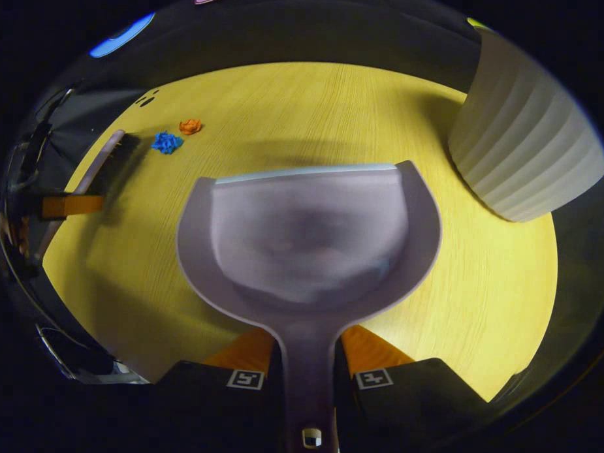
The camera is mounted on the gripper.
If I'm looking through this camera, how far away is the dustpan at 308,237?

16.4 centimeters

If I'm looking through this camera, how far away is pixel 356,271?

15.1 centimeters

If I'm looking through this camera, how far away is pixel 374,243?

15.5 centimeters

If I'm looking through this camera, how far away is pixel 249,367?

7.7 centimeters

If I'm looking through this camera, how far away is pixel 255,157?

23.2 centimeters

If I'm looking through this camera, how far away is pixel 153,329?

16.8 centimeters

